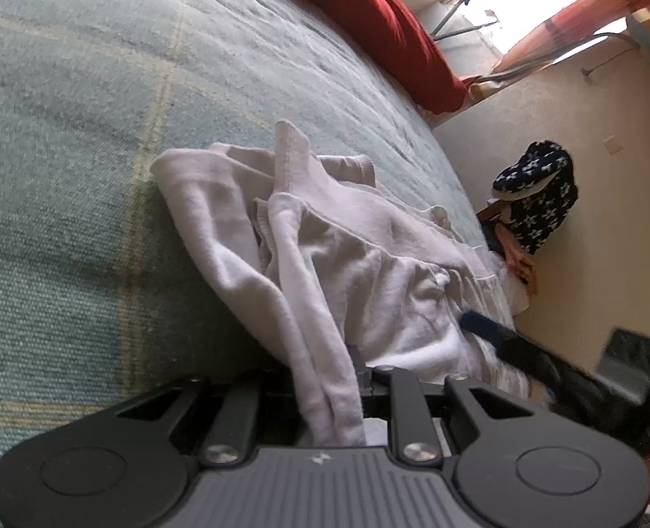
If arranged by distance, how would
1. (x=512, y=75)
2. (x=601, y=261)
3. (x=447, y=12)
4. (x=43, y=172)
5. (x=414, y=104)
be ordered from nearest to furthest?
(x=43, y=172), (x=414, y=104), (x=601, y=261), (x=512, y=75), (x=447, y=12)

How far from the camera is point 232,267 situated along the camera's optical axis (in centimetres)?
10.2

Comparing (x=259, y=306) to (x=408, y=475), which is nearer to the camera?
(x=408, y=475)

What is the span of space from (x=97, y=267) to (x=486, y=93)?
7.014 ft

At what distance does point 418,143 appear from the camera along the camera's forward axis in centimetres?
53.0

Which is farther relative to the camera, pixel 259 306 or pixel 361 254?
pixel 361 254

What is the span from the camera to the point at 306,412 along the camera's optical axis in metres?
0.092

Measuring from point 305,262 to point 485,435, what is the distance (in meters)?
0.088

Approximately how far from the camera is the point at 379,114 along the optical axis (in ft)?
1.317

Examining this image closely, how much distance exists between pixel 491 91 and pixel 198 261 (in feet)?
6.923

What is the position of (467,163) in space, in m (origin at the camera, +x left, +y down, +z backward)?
(-0.783, -0.558, -1.709)

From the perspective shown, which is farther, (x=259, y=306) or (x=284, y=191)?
(x=284, y=191)

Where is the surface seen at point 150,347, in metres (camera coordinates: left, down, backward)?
(0.051, 0.024, -0.088)

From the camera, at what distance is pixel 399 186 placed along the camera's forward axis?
311 mm

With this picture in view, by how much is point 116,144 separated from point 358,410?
0.122 m

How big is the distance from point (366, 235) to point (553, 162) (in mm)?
1281

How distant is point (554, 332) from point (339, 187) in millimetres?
1606

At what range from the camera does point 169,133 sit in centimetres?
12.3

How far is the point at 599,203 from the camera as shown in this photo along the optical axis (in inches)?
48.33

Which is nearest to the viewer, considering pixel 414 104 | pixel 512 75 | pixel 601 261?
pixel 414 104

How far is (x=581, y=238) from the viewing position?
4.186ft

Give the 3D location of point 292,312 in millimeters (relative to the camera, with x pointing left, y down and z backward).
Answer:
(10, 15, -108)

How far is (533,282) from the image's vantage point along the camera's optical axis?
115.1cm
